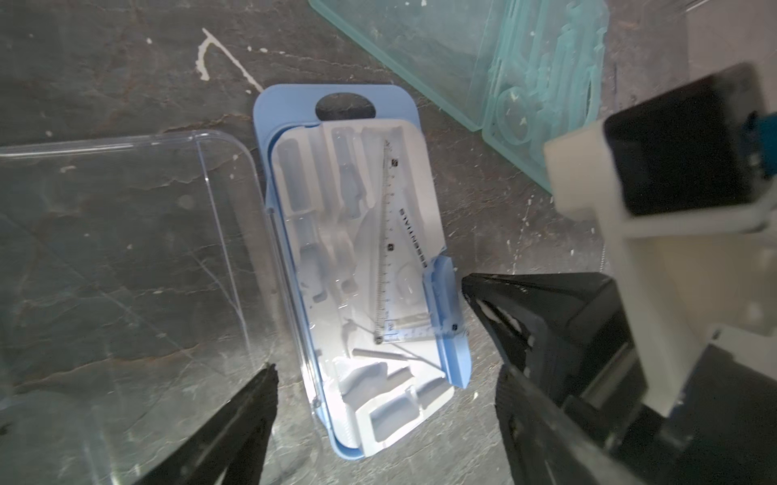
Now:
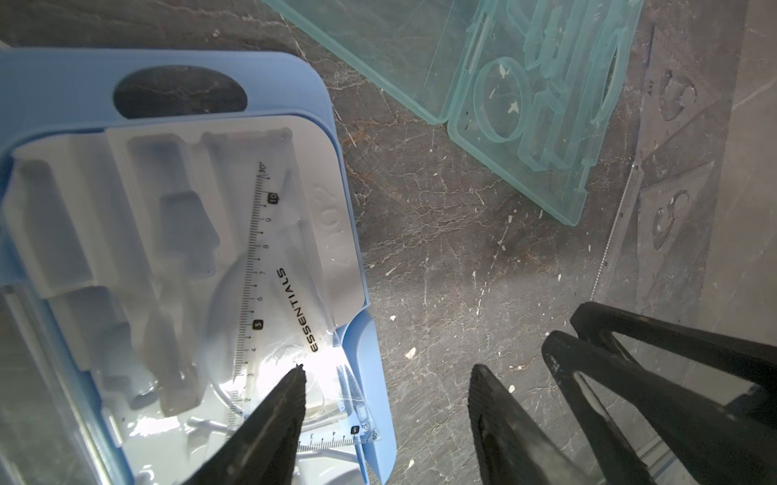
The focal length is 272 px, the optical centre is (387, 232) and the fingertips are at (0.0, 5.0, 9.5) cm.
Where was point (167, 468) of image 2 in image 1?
[331, 347]
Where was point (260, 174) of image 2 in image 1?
[387, 148]
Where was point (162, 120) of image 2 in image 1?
[343, 121]
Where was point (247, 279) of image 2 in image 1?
[382, 216]
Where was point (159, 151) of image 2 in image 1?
[339, 139]
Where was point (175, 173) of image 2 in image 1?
[347, 151]
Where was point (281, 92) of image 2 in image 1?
[393, 106]
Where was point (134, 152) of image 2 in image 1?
[333, 137]
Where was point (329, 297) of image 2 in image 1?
[425, 237]
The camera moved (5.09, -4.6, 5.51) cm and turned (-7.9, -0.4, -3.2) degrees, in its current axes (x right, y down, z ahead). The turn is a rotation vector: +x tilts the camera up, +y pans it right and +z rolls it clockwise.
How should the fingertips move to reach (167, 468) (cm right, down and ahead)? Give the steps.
Same point in image 1: (331, 347)
Lens distortion: small
Without the rotation = (331, 347) rotated by (7.9, 0.4, 3.2) degrees = (330, 302)
Parallax in y = 302 − 468 = -166 px
Pixels from centre = 302 − 232 = 70 px
Depth = (focal length × move down − pixels from centre × move ahead) / parallax = (272 × (-4.6) − 70 × 5.51) / (-166) = (-1251.2 − 385.7) / (-166) = -1636.9 / (-166) = 9.9 cm
Right of the camera ≈ -8.0 cm
Down from the camera ≈ 8.1 cm
Offset = (right, down, depth) − fingertips = (-8.0, 8.1, 9.9) − (0.0, 5.0, 9.5) = (-8.0, 3.1, 0.4) cm
Would closing now pinch that exact spot? no
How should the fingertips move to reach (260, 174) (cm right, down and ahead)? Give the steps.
Same point in image 1: (387, 148)
Lens distortion: small
Without the rotation = (387, 148) rotated by (7.9, 0.4, 3.2) degrees = (395, 105)
Parallax in x = 395 − 260 = 135 px
Pixels from centre = 395 − 387 = 8 px
Depth = (focal length × move right − pixels from centre × move ahead) / parallax = (272 × 5.09 − 8 × 5.51) / 135 = (1384.48 − 44.08) / 135 = 1340.4 / 135 = 9.9 cm
Right of the camera = (x − centre x) × depth / focal length = (260 − 387) × 9.9 / 272 = -4.6 cm
Down from the camera = (y − centre y) × depth / focal length = (174 − 232) × 9.9 / 272 = -2.1 cm
Offset = (right, down, depth) − fingertips = (-4.6, -2.1, 9.9) − (0.0, 5.0, 9.5) = (-4.6, -7.1, 0.4) cm
Would closing now pinch that exact spot? no
